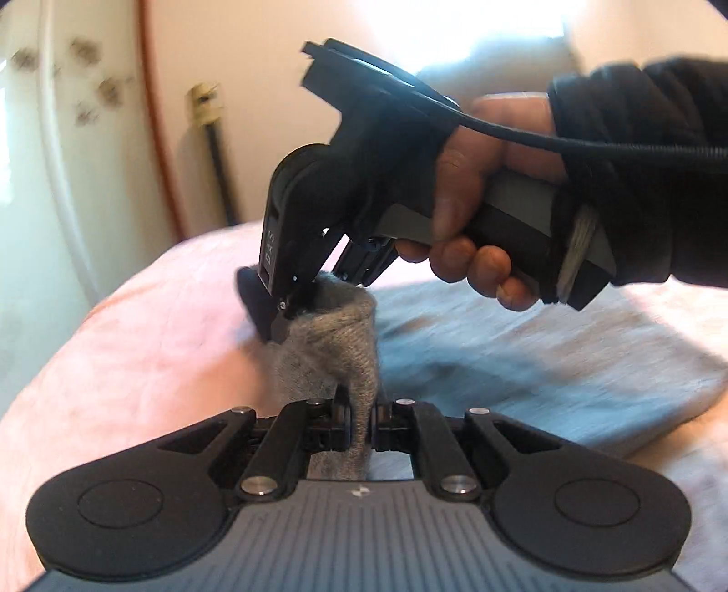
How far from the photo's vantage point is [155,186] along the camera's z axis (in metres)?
1.26

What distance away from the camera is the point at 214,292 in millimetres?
450

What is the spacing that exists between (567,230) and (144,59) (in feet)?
5.82

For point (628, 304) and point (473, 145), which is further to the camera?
point (628, 304)

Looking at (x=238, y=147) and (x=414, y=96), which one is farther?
(x=238, y=147)

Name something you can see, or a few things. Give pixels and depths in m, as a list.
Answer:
- pink wrinkled bedspread [136, 364]: 0.308 m
- light blue-grey cloth [546, 364]: 0.215 m

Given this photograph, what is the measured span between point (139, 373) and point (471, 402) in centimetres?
31.4

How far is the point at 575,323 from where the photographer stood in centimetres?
25.4

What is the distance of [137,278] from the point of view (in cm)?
56.3

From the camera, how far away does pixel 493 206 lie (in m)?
0.13

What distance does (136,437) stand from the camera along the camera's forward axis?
0.21 m

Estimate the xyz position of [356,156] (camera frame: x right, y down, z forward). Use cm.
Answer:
(-0.2, -6.8, 14.8)

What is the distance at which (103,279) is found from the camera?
807mm

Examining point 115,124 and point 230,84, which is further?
point 230,84

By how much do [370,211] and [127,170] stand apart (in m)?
1.32

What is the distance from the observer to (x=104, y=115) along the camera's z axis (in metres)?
0.81

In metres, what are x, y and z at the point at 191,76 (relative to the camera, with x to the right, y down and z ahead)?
(-0.760, -1.023, 1.140)

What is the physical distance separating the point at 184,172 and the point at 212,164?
31.0 cm
